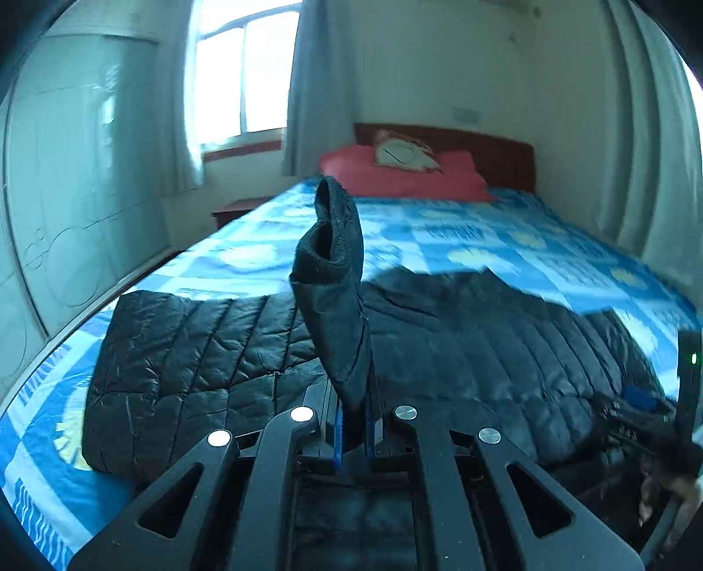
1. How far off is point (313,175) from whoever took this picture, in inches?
58.1 in
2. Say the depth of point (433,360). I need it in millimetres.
229 mm
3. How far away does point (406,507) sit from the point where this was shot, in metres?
0.123 m
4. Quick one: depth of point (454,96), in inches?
48.3 in
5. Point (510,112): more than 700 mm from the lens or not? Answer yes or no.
yes
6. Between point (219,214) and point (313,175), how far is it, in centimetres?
60.7 cm
